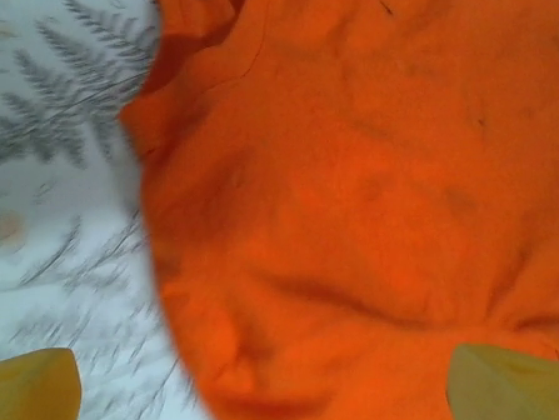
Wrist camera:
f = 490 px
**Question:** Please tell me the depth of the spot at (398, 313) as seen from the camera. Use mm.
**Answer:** 236

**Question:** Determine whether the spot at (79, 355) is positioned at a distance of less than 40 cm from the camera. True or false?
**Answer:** True.

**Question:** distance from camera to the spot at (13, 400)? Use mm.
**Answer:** 70

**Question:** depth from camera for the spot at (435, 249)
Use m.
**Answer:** 0.254

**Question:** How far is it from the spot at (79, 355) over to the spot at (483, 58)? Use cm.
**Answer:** 27.6

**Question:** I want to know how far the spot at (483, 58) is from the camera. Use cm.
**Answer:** 30.0

